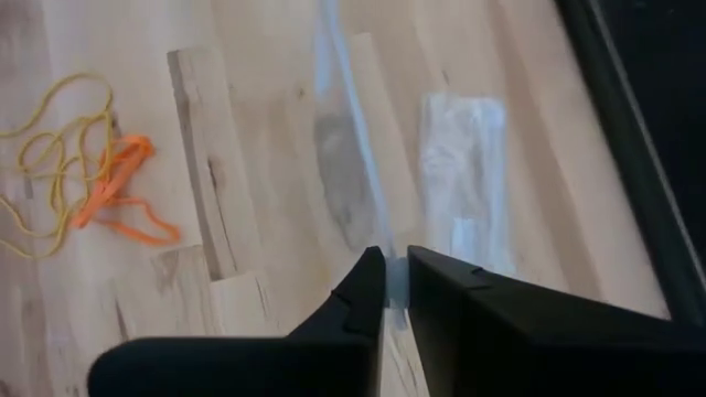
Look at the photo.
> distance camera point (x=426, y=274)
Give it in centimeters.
8.4
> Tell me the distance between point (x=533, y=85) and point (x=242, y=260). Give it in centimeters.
30.0
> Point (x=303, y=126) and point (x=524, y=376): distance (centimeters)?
27.6
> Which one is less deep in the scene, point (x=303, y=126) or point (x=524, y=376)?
point (x=524, y=376)
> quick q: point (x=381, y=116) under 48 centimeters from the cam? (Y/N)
Y.
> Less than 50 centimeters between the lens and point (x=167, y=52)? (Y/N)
Y.
